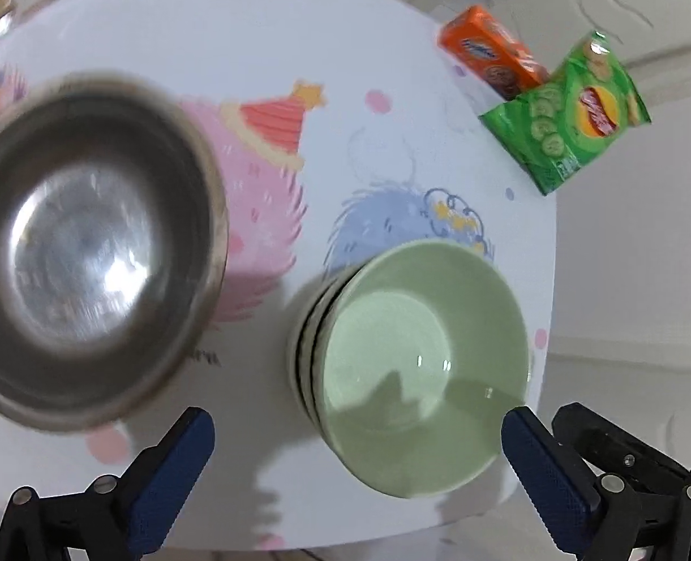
**How far away from the viewer does the crinkly glossy chip bag near (572,116) sit?
A. 7 inches
B. 11 inches**
B

**If you measured from the camera, would the steel bowl near (80,252) or the orange cardboard box near (493,51) be closer?
A. the orange cardboard box
B. the steel bowl**
B

**Estimate the distance that separates the orange cardboard box near (493,51) and the steel bowl near (80,252).
A. 16 inches
B. 8 inches**
A

**Depth of the spot at (318,35) from the viewer?
A. 10 inches
B. 5 inches
C. 7 inches**
A

**the depth at the spot at (321,403)?
A. 10 inches
B. 5 inches
C. 2 inches**
B

**I'd like to know the distance between the crinkly glossy chip bag near (572,116) and the spot at (437,182).
A. 2 inches
B. 7 inches
C. 3 inches
D. 14 inches**
B

